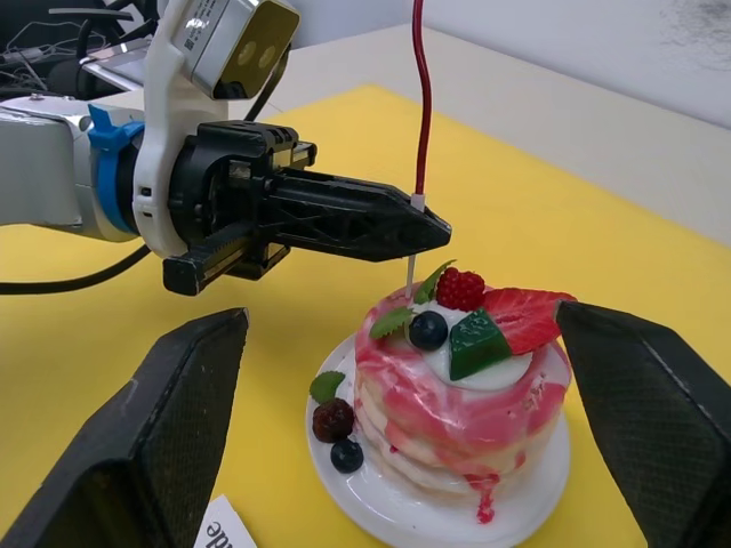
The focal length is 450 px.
the cake seen at (464,378) depth (millimetres)	163
the point at (244,139) camera distance (millimetres)	167
the point at (511,420) z distance from camera (millimetres)	159
d(the point at (511,420), the cake seen at (464,378)) (millimetres)	22
est. distance the point at (244,139) to the point at (511,345) (millimetres)	125
